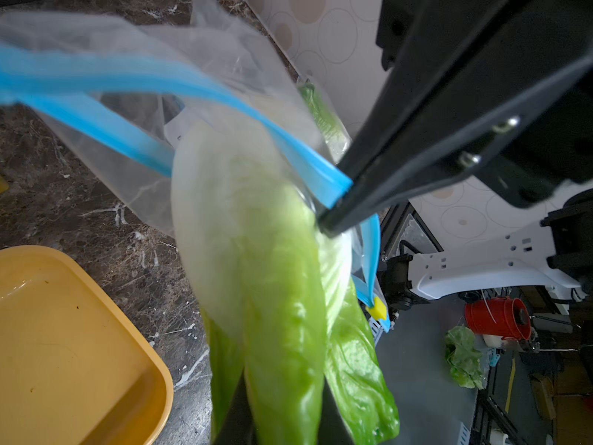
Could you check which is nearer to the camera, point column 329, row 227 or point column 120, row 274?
point column 329, row 227
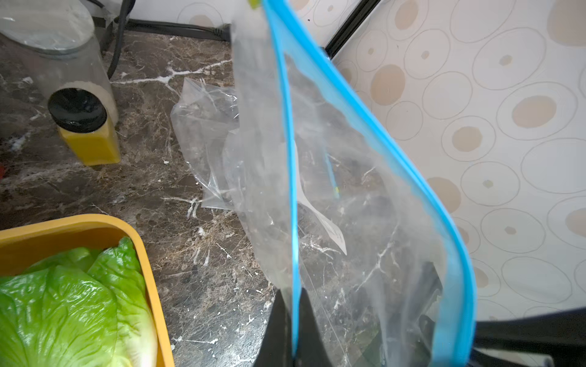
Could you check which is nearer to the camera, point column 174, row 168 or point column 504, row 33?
point column 174, row 168
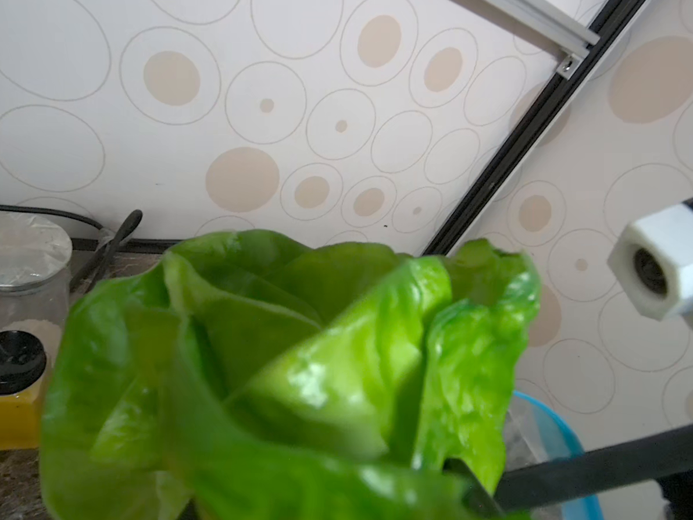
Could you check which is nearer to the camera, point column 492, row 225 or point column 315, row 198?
point column 315, row 198
